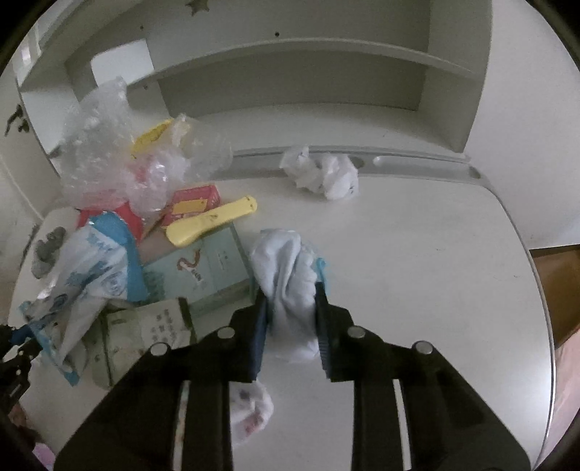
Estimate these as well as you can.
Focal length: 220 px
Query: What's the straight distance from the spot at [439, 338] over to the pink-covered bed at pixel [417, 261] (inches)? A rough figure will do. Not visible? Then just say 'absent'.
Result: absent
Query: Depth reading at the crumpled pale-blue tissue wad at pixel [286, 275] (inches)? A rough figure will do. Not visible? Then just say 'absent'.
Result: 4 inches
